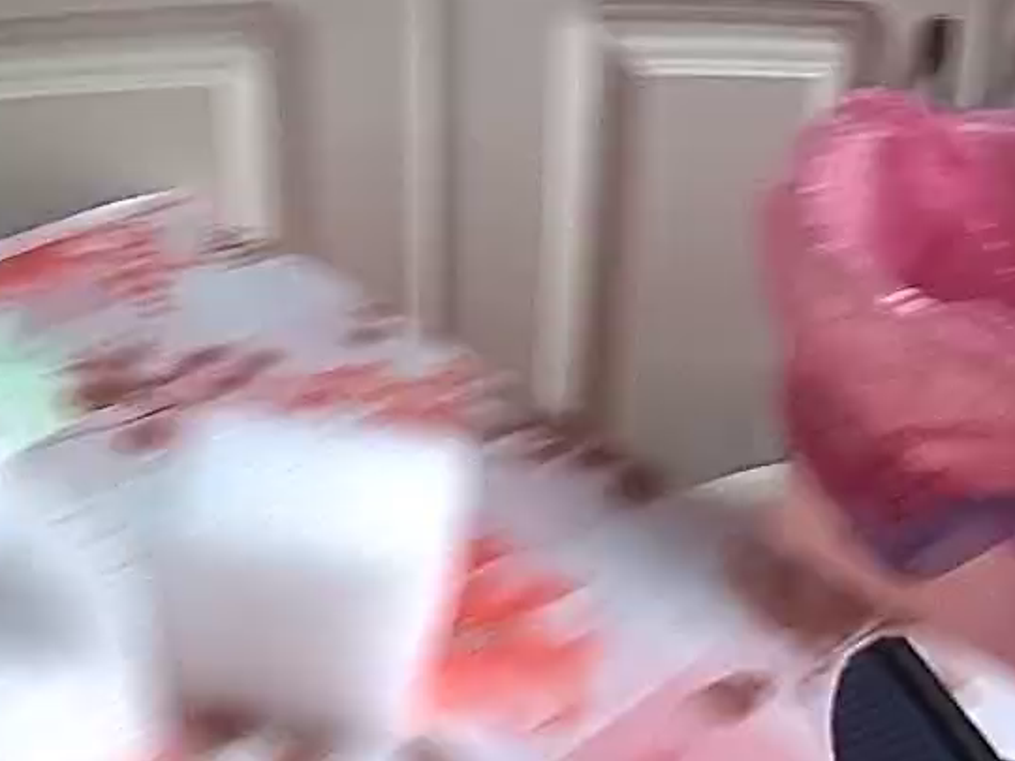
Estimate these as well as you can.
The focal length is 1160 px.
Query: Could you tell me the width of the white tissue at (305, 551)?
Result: The white tissue at (305, 551) has a width of 0.069m.
